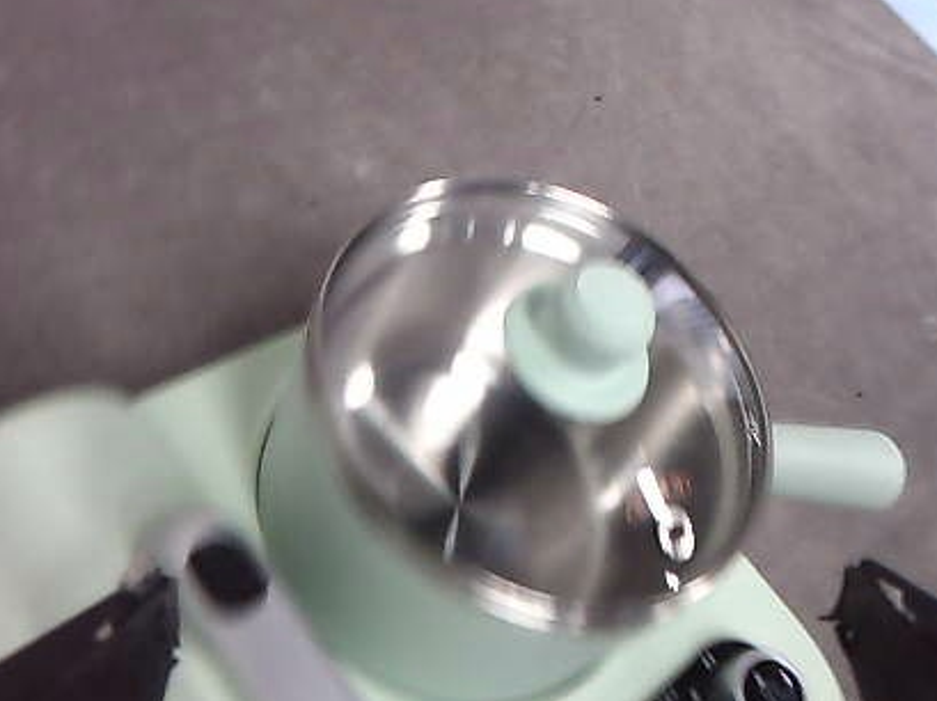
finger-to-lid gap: 187 mm.
